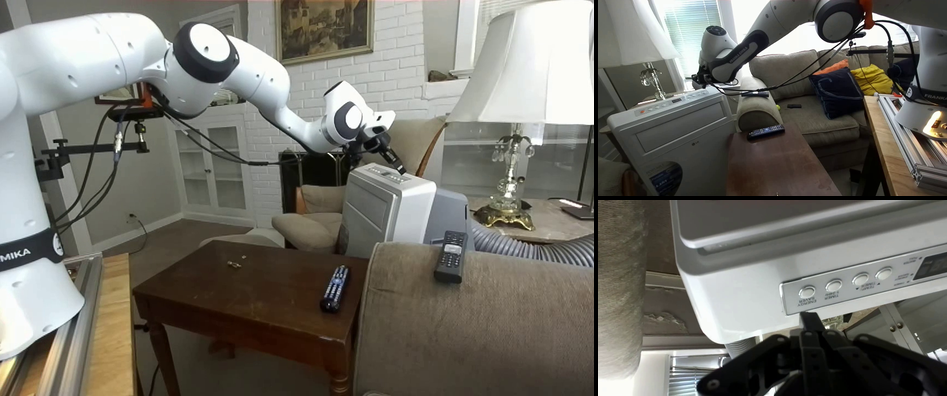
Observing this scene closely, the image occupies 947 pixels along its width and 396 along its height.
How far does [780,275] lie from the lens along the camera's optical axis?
0.164 m

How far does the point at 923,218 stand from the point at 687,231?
17.8 centimetres

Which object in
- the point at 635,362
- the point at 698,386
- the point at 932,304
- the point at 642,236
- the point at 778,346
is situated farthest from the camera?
the point at 932,304

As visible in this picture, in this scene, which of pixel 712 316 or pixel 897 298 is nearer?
pixel 712 316

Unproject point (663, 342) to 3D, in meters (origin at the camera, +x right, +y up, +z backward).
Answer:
(-0.576, -0.223, -1.041)

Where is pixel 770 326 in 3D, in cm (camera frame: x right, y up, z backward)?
(-0.4, -2.9, -21.2)

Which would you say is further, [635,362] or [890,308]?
[890,308]

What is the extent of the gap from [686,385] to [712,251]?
1091mm

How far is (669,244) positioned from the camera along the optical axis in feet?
3.432

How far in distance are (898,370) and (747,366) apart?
7.8 centimetres

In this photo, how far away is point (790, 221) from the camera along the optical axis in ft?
0.462

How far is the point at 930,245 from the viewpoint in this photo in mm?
172

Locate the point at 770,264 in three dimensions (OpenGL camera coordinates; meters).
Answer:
(-0.003, 0.027, -0.154)

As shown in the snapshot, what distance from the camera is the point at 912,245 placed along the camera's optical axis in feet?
0.550

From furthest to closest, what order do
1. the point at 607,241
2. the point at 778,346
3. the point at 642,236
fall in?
the point at 642,236
the point at 607,241
the point at 778,346

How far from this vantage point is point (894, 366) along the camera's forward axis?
10.7 centimetres

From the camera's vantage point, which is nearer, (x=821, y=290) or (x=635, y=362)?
(x=821, y=290)

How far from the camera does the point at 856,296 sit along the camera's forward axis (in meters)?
0.202

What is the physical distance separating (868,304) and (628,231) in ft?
1.055

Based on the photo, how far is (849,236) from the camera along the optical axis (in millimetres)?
154

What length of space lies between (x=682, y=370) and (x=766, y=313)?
3.471ft

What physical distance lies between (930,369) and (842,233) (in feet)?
0.348

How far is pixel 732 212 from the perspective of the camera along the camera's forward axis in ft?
0.471
